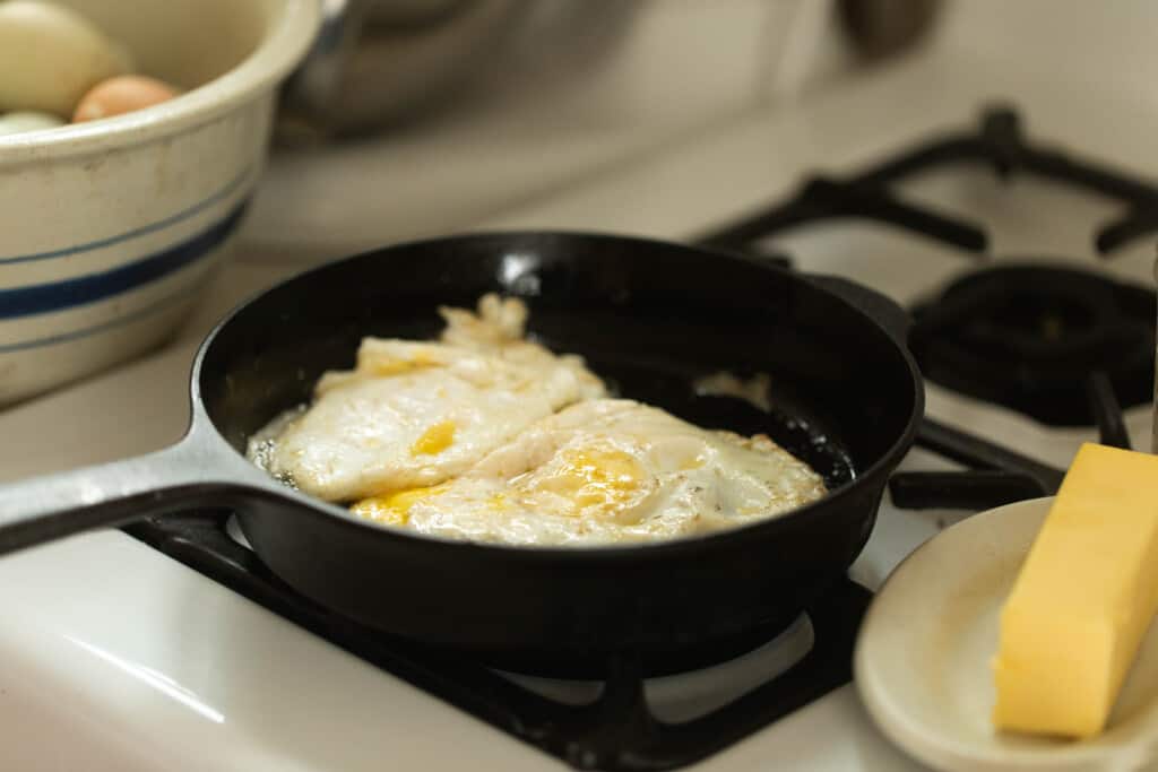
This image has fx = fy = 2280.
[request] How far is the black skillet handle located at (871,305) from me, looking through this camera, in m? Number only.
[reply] 0.829
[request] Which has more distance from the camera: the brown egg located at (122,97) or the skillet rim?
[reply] brown egg
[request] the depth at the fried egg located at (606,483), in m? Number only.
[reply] 0.745
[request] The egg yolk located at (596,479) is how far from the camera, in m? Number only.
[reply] 0.747
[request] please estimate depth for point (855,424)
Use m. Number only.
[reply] 0.830
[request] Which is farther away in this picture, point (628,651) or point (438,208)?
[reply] point (438,208)
